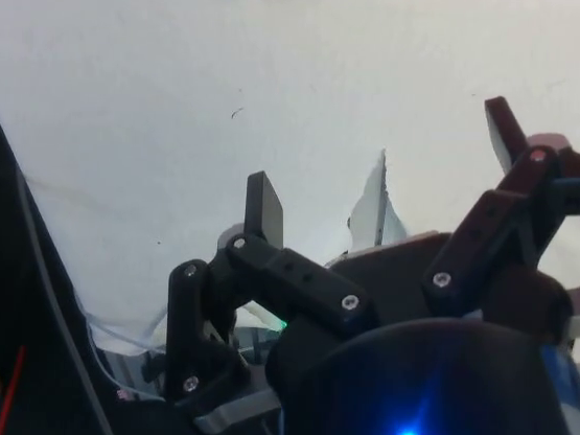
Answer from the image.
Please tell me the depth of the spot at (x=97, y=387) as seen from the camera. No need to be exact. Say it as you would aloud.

One hundred two centimetres

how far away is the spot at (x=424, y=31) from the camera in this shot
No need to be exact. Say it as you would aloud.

Fifty-six centimetres

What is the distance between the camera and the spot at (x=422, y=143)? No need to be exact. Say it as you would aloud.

Sixty-five centimetres

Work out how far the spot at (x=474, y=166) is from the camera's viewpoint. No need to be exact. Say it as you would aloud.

Sixty-seven centimetres

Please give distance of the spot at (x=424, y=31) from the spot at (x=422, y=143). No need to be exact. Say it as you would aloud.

Twelve centimetres

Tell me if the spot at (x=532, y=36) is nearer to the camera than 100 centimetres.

Yes

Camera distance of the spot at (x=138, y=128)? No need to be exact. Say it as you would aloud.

Sixty-three centimetres

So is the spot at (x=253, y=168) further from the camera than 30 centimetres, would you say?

Yes

